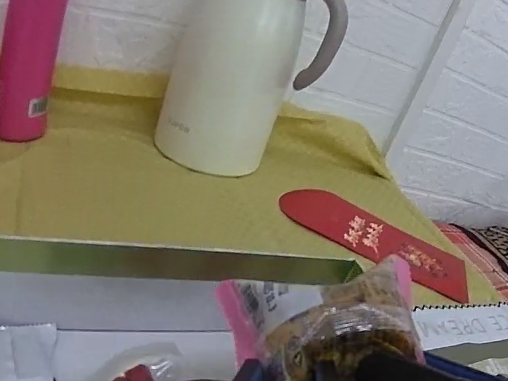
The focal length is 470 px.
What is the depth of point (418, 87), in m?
0.680
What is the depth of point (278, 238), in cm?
44.0
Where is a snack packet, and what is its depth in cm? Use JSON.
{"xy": [340, 321], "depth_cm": 15.2}
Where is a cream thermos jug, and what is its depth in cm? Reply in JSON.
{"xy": [246, 56], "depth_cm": 43.5}
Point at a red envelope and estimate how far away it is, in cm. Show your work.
Pixel: (377, 239)
Edges: (285, 193), (467, 286)
Size in pixels = √((467 − 285)² + (286 − 193)²) = 204 px
Real size ≈ 22.7 cm
Distance = focal length × real size / size in pixels = 470 × 22.7 / 204 = 52.3 cm
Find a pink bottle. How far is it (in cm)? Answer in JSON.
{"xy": [34, 39], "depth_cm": 35.2}
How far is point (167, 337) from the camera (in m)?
0.284
